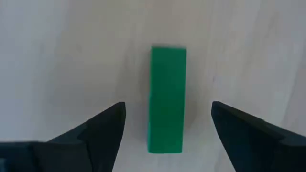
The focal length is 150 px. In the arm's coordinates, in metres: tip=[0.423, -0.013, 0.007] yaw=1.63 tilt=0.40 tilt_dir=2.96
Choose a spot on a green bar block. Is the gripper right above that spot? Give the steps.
Green bar block: pixel (166, 100)
Spot straight below the gripper: (166, 110)
Gap right in the image ≈ 0.000 m
Gap up in the image ≈ 0.008 m
Image right, in the arm's axes = (cos(yaw), sin(yaw)) = (cos(1.63), sin(1.63)) = (-0.059, 0.998)
Image up, in the arm's axes = (-sin(yaw), cos(yaw)) = (-0.998, -0.059)
Move = gap right * image right + gap up * image up = 0.000 * (-0.059, 0.998) + 0.008 * (-0.998, -0.059) = (-0.008, 0.000) m
New position = tip + move = (0.423, -0.013) + (-0.008, 0.000) = (0.415, -0.013) m
Length of the move = sqrt((-0.008)^2 + 0.000^2) = 0.008 m
Lined up (within 0.02 m)? 0.008 < 0.02, so yes
